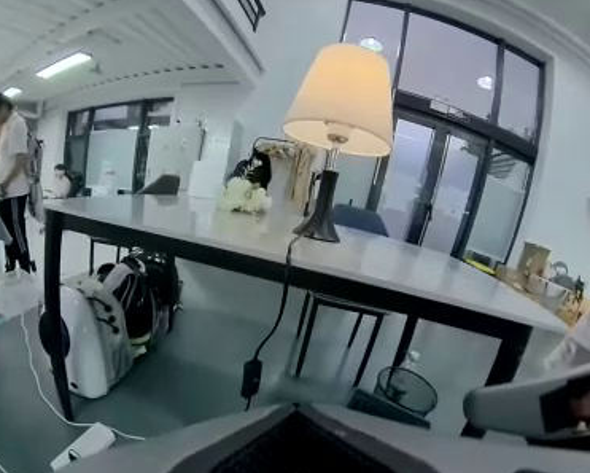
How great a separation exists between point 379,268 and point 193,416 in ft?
2.790

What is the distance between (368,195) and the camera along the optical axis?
358.2cm

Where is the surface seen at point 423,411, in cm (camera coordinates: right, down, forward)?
(45.0, 57.4, 62.4)

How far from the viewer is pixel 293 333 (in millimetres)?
1382

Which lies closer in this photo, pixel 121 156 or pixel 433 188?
pixel 433 188

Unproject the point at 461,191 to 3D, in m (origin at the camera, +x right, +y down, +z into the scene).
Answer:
(2.560, -0.775, 3.376)

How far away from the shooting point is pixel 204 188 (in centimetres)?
319.1

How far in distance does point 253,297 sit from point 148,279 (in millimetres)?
908

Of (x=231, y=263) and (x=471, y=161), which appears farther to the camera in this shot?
(x=471, y=161)

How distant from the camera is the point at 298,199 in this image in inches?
125.39

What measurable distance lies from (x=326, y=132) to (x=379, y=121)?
0.365 feet

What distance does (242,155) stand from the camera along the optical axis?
3.475 meters

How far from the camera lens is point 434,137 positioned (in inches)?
131.79

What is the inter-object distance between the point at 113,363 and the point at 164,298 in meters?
0.408

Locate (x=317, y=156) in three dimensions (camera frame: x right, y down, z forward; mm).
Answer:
(287, -1040, 3150)

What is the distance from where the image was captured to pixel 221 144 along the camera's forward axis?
126.07 inches

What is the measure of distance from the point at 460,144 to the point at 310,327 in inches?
150.60

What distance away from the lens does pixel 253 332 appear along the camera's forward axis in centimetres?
132.2

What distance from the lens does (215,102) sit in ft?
11.376

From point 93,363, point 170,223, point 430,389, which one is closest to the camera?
point 170,223

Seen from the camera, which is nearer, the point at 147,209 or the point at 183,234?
the point at 183,234

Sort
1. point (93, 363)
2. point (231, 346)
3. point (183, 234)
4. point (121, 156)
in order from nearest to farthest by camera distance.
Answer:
1. point (183, 234)
2. point (93, 363)
3. point (231, 346)
4. point (121, 156)

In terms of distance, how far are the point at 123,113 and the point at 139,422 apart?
5.422m
